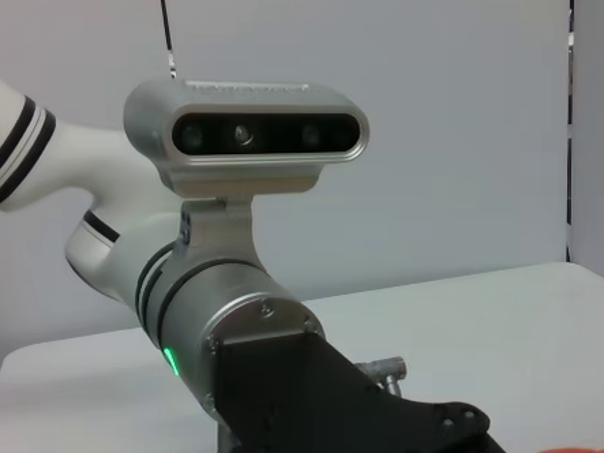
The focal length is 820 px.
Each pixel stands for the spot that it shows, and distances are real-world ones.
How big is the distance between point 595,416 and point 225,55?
47.1cm

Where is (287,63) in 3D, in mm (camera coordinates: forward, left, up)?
(817, 14, 159)

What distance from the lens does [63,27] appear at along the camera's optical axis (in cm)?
78.0

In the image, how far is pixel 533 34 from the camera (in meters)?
0.841

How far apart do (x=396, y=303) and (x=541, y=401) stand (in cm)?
24.5

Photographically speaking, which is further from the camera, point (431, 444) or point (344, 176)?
point (344, 176)

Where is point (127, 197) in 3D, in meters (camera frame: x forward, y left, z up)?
(0.504, 0.104, 0.017)

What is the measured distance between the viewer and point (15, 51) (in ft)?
2.558

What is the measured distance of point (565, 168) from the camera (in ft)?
2.903

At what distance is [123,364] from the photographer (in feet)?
2.445

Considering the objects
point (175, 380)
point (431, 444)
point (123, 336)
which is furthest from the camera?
point (123, 336)

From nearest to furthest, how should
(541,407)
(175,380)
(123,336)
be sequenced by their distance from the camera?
(541,407)
(175,380)
(123,336)

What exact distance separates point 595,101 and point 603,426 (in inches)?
14.95

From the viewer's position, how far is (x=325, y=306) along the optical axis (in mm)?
842

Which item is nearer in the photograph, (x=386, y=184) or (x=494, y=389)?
(x=494, y=389)

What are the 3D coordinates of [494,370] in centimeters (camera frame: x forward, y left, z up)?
(66.4, -15.7, -11.8)

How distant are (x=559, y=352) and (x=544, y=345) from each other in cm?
2.0

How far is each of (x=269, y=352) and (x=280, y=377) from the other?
20 millimetres

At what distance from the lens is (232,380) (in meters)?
0.285

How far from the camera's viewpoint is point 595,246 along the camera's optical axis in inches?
33.80

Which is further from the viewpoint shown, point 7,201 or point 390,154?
point 390,154

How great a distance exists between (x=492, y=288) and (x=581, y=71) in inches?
9.42

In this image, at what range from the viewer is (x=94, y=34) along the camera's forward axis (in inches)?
30.93
